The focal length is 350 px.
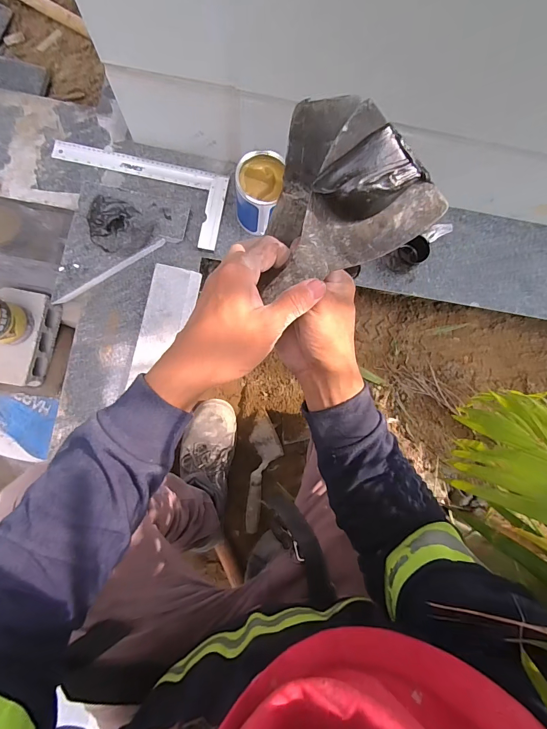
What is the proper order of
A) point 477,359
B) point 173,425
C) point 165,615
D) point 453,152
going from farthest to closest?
1. point 477,359
2. point 453,152
3. point 165,615
4. point 173,425

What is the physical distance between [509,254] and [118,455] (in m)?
0.89

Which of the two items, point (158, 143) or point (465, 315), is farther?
point (465, 315)

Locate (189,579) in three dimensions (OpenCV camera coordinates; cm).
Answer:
(-10.0, 25.5, 42.0)

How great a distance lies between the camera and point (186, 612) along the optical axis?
1.313 feet

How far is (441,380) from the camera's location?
2.807 feet

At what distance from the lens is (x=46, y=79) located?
0.85 meters

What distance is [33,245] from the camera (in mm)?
1143

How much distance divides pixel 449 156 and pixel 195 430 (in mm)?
813

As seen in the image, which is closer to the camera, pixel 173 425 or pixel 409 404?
pixel 173 425

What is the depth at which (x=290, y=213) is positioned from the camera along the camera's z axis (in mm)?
286

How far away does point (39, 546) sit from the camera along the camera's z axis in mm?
224

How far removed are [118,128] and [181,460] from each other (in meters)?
0.71

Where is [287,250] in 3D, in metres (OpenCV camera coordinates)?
(0.011, -0.090, 0.279)

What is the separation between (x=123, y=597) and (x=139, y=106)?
2.537 ft

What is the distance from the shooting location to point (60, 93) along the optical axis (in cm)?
86.7

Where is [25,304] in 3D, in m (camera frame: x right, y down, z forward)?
(-1.048, -0.252, 1.496)

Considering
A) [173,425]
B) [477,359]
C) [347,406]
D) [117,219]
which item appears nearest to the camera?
[173,425]

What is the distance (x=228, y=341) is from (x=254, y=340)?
0.062ft

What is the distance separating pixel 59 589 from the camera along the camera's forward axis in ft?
0.77

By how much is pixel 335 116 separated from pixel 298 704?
0.35 metres

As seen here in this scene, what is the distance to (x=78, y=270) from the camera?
683 millimetres
